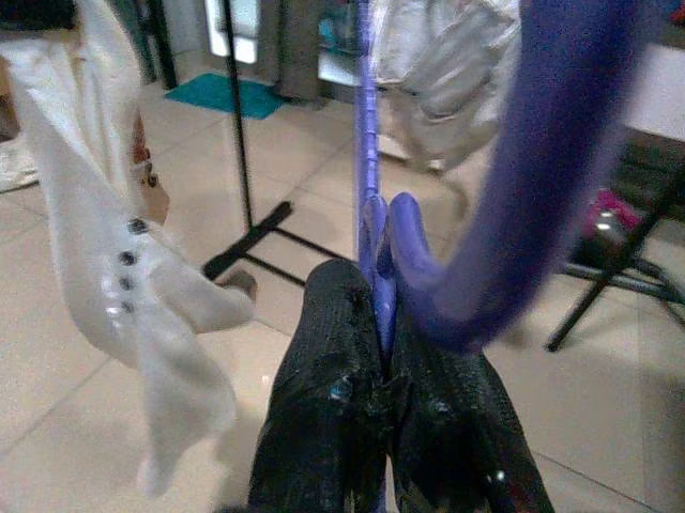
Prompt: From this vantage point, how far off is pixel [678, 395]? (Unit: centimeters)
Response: It's 87 centimeters away.

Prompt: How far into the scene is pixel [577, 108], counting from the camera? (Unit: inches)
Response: I'd estimate 2 inches.

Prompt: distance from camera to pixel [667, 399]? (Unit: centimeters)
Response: About 87 centimeters.

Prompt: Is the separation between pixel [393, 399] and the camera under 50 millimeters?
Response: no

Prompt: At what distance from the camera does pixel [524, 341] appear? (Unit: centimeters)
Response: Estimated at 97 centimeters.

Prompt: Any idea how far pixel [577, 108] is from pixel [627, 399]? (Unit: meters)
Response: ~1.03 meters

